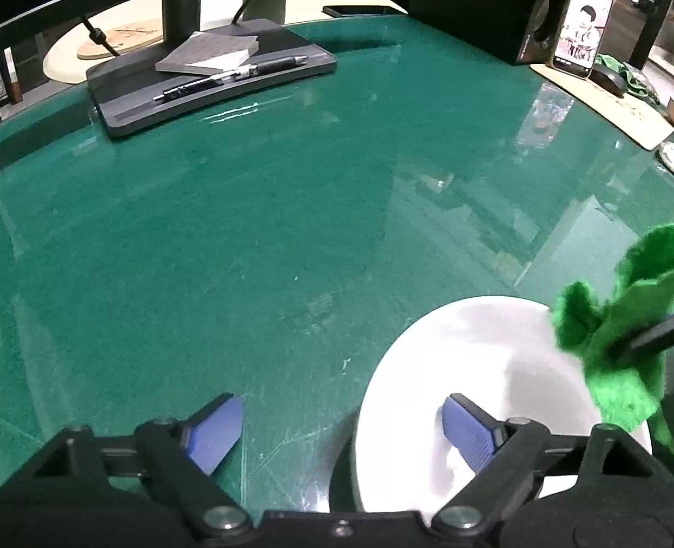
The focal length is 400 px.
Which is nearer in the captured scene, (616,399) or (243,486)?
(616,399)

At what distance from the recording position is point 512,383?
0.160 metres

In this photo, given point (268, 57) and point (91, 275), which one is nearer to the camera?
point (91, 275)

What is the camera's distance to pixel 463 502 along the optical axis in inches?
2.27

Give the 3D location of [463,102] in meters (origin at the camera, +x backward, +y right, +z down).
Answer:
(-0.348, 0.121, -0.167)

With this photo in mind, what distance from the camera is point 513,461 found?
0.233ft

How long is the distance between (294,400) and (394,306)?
68 millimetres

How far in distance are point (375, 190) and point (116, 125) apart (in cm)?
20.4

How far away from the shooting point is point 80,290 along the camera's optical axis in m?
0.183

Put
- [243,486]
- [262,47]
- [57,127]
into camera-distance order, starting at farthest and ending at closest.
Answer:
[262,47] → [57,127] → [243,486]

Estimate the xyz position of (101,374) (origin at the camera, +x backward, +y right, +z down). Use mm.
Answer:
(-157, -109, 44)

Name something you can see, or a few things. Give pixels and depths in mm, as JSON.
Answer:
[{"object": "black pen", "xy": [234, 76], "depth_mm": 306}, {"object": "phone", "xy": [581, 27], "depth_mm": 417}, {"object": "grey notepad", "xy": [210, 54], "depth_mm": 322}]

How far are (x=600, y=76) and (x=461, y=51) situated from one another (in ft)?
0.816

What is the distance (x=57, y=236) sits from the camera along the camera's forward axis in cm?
20.4

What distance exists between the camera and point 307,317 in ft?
0.612

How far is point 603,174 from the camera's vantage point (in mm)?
308

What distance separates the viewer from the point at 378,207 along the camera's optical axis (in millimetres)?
239

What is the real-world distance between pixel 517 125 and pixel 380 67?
15.1cm
